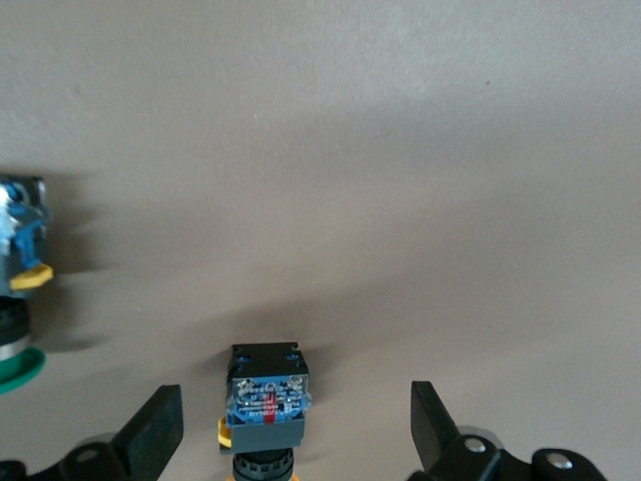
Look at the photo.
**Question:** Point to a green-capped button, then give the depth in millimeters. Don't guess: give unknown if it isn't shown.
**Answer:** (18, 301), 143 mm

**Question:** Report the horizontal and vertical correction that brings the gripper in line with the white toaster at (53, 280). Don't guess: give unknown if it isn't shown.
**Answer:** unknown

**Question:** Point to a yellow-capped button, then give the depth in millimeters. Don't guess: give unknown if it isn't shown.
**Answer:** (266, 396), 172 mm

